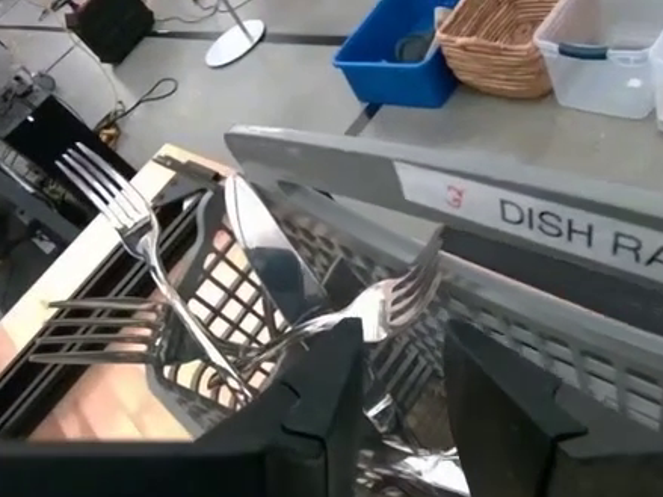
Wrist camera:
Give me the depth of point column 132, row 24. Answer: ~137.5 in.
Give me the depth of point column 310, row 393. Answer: ~2.7 in.
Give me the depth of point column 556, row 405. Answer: ~2.5 in.
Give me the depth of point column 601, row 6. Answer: ~54.6 in.
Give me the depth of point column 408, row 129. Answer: ~67.4 in.
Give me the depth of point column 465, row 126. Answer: ~62.3 in.
